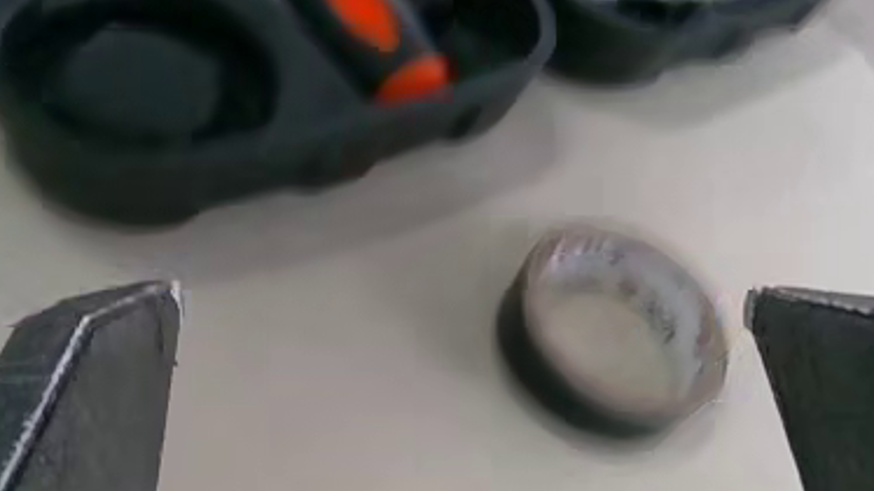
* **the tape roll aperture needed:** 5.0 centimeters.
* **the tape roll distance to camera:** 20.4 centimeters.
